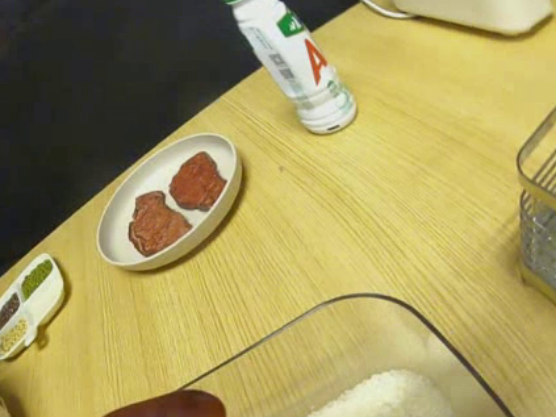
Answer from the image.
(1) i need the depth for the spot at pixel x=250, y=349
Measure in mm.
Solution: 297 millimeters.
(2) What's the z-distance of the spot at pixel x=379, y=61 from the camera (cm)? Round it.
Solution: 49 centimeters.
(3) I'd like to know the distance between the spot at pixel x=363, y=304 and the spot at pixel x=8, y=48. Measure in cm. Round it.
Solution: 61 centimeters.
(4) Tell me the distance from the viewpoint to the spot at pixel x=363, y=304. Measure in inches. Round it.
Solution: 11 inches.
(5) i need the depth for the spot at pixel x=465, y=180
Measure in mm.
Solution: 309 millimeters.
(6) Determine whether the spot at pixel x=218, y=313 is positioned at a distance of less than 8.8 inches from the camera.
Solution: No.
